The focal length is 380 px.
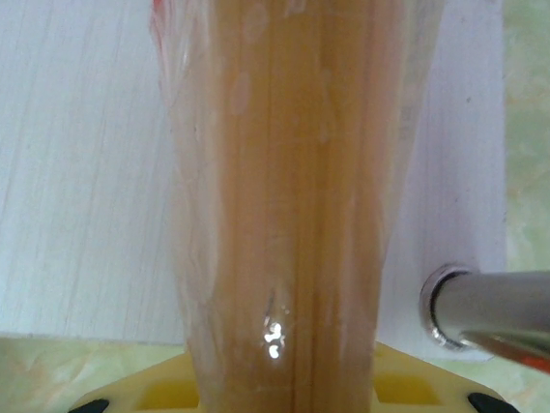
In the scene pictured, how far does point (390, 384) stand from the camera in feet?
0.22

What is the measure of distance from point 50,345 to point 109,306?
0.10m

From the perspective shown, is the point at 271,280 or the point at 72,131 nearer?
the point at 271,280

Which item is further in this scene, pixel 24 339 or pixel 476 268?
pixel 24 339

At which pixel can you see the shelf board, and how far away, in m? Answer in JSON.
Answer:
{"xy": [65, 168], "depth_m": 0.109}

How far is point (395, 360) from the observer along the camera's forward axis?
0.07 metres

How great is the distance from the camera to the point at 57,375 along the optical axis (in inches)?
6.75

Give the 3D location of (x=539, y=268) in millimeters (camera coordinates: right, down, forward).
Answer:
(157, 37, 218)

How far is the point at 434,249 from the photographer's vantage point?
0.12 m

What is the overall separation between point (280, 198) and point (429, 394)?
0.137 feet

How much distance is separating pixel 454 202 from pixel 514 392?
0.482ft

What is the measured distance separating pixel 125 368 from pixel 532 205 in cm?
24.4

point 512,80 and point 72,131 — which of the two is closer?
point 72,131

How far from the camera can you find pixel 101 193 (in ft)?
0.36

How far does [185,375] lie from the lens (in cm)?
7.0

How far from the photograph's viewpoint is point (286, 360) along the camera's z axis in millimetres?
55

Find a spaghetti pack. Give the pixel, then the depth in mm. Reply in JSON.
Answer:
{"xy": [287, 168], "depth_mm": 56}

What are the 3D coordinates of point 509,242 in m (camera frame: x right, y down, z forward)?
(0.138, 0.021, 0.217)

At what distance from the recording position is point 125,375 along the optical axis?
17.6 centimetres
